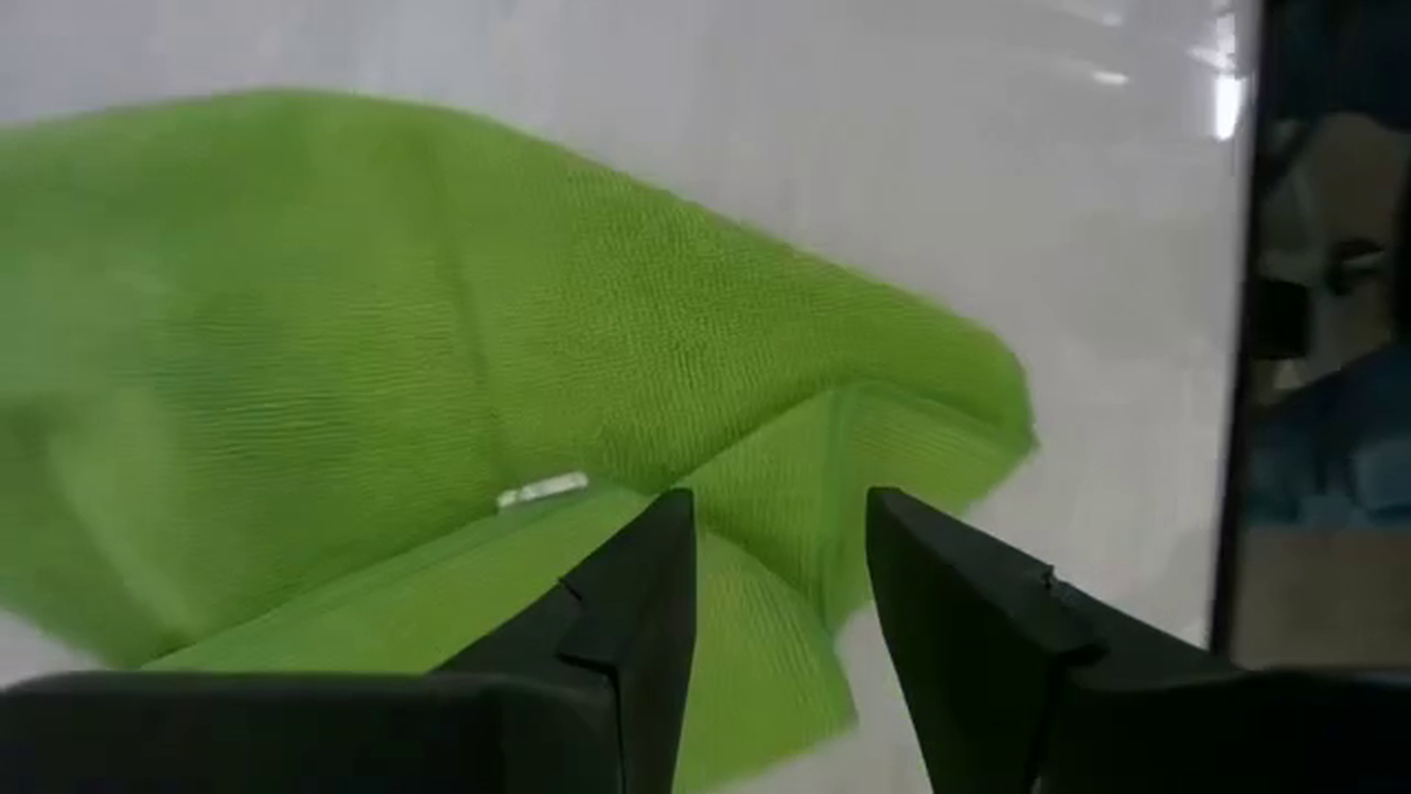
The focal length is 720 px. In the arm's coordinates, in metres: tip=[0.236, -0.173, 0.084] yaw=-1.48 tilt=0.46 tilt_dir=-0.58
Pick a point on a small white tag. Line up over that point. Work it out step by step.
Small white tag: at (565, 484)
Going straight down, the gripper lands at: (664, 482)
Gap right in the picture ≈ -0.024 m
Gap up in the picture ≈ 0.000 m
Picture right, in the arm's axes = (cos(yaw), sin(yaw)) = (cos(-1.48), sin(-1.48)) = (0.091, -0.996)
Picture up, in the arm's axes = (-sin(yaw), cos(yaw)) = (0.996, 0.091)
Move = gap right × picture right + gap up × picture up = -0.024 × (0.091, -0.996) + 0.000 × (0.996, 0.091) = (-0.002, 0.024) m
New position = tip + move = (0.236, -0.173) + (-0.002, 0.024) = (0.234, -0.149) m
Distance to move = √((-0.002)² + 0.024²) = 0.024 m
Lined up before the move (within 0.02 m)? 0.024 ≥ 0.02, so no
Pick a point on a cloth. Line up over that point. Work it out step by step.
Cloth: at (364, 316)
Going straight down, the gripper lands at: (664, 482)
Gap right in the picture ≈ -0.070 m
Gap up in the picture ≈ 0.040 m
Picture right, in the arm's axes = (cos(yaw), sin(yaw)) = (cos(-1.48), sin(-1.48)) = (0.091, -0.996)
Picture up, in the arm's axes = (-sin(yaw), cos(yaw)) = (0.996, 0.091)
Move = gap right × picture right + gap up × picture up = -0.070 × (0.091, -0.996) + 0.040 × (0.996, 0.091) = (0.033, 0.073) m
New position = tip + move = (0.236, -0.173) + (0.033, 0.073) = (0.269, -0.100) m
Distance to move = √(0.033² + 0.073²) = 0.080 m
Lined up before the move (within 0.02 m)? 0.080 ≥ 0.02, so no
